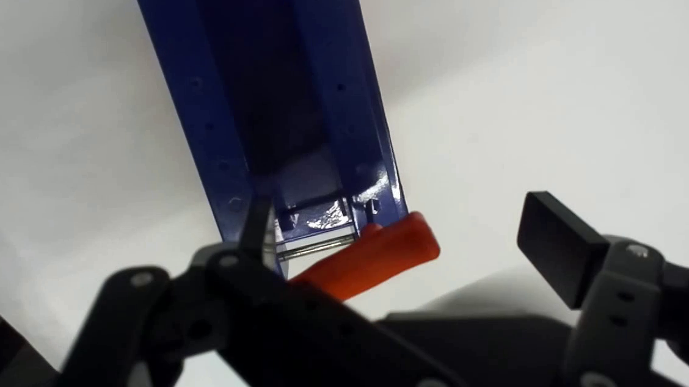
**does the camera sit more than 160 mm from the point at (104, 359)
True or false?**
false

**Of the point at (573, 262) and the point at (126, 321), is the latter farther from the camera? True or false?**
false

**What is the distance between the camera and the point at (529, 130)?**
The depth of the point at (529, 130) is 314 mm.

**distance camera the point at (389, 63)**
The distance between the lens and the point at (389, 63) is 304 mm.

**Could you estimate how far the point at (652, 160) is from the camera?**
The point at (652, 160) appears at a camera distance of 310 mm.

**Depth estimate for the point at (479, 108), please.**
The point at (479, 108) has a depth from the camera of 311 mm.

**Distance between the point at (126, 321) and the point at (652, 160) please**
The actual distance between the point at (126, 321) and the point at (652, 160) is close to 340 mm.

